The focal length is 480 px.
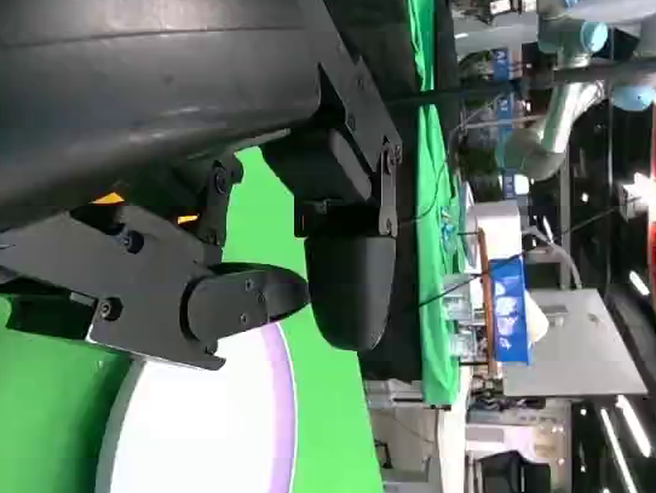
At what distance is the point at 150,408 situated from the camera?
25.5 centimetres

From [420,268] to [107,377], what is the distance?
2.587ft

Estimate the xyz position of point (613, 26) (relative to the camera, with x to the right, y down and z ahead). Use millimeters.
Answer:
(891, -692, 1470)

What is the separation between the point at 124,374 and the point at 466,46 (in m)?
1.726

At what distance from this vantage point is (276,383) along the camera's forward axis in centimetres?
37.4

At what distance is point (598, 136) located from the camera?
5.519 meters

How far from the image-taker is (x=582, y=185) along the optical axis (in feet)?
18.634

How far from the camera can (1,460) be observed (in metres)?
0.177

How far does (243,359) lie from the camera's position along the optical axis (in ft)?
1.144

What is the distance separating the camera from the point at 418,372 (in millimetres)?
1050

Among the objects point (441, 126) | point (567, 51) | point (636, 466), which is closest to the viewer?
point (441, 126)

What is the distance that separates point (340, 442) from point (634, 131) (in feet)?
19.955

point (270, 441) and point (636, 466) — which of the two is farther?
point (636, 466)

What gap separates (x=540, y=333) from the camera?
1.127 metres

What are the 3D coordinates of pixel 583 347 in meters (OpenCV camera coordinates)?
(0.750, 0.296, 1.385)

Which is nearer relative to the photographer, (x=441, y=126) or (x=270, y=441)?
(x=270, y=441)

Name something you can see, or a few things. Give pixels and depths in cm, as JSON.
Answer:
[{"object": "plate", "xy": [202, 439], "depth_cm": 29.7}]

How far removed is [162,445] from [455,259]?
1.049m
